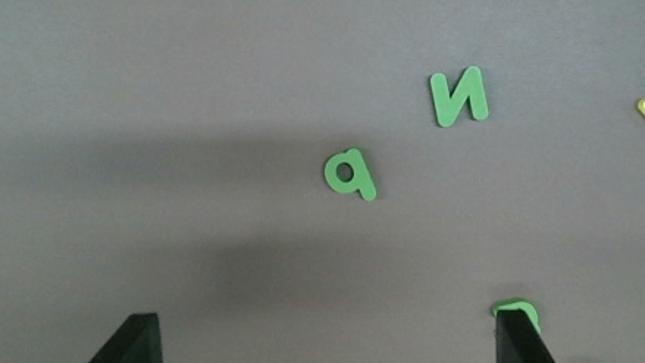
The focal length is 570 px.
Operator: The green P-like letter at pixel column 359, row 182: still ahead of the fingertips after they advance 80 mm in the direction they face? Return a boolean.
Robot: true
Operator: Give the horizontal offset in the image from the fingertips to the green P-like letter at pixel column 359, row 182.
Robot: Measured left/right from the fingertips, the green P-like letter at pixel column 359, row 182 sits 8 mm right.
